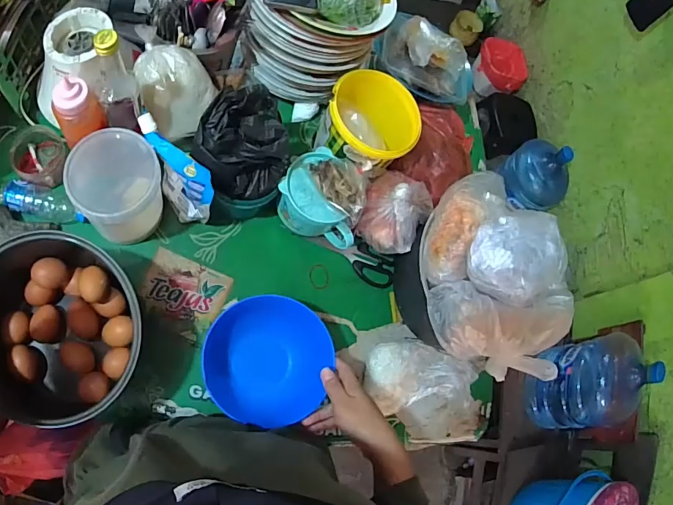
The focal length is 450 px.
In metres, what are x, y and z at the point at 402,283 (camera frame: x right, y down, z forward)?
(0.103, 0.048, 0.691)

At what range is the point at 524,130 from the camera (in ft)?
5.35

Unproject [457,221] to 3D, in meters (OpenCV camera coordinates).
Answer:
(0.160, -0.036, 0.577)

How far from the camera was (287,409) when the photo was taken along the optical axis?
56.9 cm

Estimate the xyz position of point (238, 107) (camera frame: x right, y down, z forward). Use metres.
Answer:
(-0.124, -0.189, 0.559)

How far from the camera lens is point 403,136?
2.157 ft

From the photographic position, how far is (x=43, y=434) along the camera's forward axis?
2.287ft

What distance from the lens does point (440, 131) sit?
74.5 cm

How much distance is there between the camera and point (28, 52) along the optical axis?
21.51 inches

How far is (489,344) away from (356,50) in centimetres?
45.4

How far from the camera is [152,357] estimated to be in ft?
1.96

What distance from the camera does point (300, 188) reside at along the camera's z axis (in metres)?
0.63

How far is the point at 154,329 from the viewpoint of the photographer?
60.5 cm
